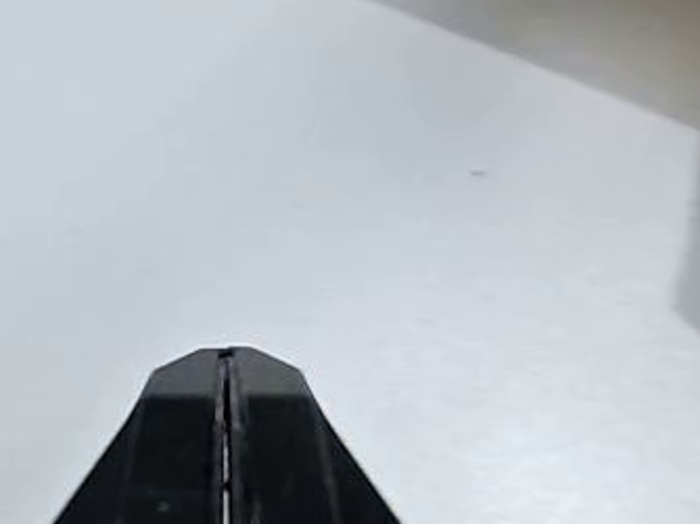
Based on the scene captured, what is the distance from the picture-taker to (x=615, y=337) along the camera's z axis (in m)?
0.132

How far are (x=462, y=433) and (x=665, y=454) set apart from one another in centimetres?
3.3

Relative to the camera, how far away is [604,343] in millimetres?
132

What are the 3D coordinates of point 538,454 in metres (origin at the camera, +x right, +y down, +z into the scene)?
(0.034, 0.035, 0.120)

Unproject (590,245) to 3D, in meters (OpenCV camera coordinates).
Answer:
(0.049, -0.003, 0.145)

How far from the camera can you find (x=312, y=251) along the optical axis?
0.149 m

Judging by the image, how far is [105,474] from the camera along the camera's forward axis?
0.061 metres

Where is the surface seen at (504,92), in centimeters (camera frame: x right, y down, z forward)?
(3.6, -4.0, 17.0)

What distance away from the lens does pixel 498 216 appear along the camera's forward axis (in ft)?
0.495

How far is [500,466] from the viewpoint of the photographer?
0.120 meters

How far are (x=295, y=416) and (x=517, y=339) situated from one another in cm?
7.3

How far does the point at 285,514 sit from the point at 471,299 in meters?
0.087

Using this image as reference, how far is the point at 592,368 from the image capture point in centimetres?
12.9

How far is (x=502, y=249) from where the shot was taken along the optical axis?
0.479 feet

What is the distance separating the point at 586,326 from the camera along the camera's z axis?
13.4 centimetres
